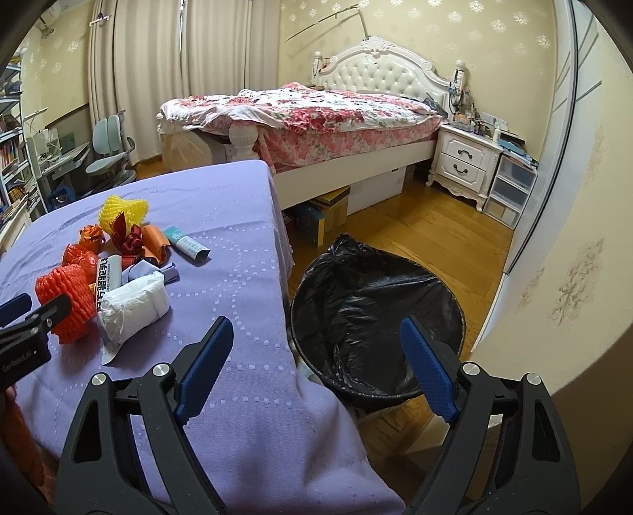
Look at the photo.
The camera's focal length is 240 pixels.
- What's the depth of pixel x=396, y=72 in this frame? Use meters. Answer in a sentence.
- The camera sees pixel x=396, y=72 at a depth of 1.795 meters.
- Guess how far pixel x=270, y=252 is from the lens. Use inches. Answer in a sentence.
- Pixel x=270, y=252 sits 9.5 inches from the camera.
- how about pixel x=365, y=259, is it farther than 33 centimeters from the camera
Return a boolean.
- true
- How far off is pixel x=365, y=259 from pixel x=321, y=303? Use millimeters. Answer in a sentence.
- Pixel x=365, y=259 lies at a distance from pixel x=321, y=303 of about 115 millimeters.
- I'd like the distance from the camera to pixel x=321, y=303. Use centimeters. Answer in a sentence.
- The estimated depth of pixel x=321, y=303 from the camera is 40.5 centimeters.
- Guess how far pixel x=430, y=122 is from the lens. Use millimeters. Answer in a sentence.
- The depth of pixel x=430, y=122 is 1407 millimeters.
